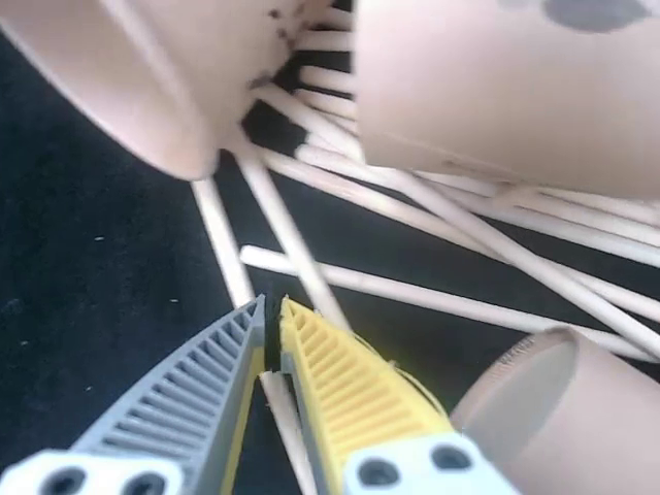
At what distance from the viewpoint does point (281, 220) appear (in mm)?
137

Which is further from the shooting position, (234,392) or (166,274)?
(166,274)

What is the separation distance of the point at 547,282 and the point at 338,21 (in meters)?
0.100

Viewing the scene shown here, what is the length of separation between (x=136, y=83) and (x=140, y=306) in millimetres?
63

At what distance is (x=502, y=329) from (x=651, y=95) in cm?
8.0

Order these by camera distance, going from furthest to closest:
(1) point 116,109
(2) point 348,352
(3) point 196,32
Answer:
(1) point 116,109, (2) point 348,352, (3) point 196,32

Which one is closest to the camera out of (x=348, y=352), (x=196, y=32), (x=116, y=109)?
(x=196, y=32)

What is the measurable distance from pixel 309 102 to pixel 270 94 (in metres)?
0.012

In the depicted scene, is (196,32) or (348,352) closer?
(196,32)

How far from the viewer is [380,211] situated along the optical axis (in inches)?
5.54

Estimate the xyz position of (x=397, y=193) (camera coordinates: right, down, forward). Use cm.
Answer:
(2.4, -1.4, 14.3)

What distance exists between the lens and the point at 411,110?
0.299 feet

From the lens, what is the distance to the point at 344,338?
109mm

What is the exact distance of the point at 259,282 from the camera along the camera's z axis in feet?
0.455

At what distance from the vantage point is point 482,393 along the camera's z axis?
0.124m

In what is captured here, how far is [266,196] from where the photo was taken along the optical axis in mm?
138

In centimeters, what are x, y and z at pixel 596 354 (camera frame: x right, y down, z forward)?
(5.8, 2.4, 9.7)

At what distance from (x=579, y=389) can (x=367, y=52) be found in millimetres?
75

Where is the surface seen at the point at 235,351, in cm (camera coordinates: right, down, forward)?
(-1.9, 2.5, 10.7)

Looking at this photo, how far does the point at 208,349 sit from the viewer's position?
0.107 m

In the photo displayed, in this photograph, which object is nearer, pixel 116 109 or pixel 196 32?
pixel 196 32

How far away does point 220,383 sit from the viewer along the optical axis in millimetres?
96

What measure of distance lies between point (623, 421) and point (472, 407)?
1.64 inches
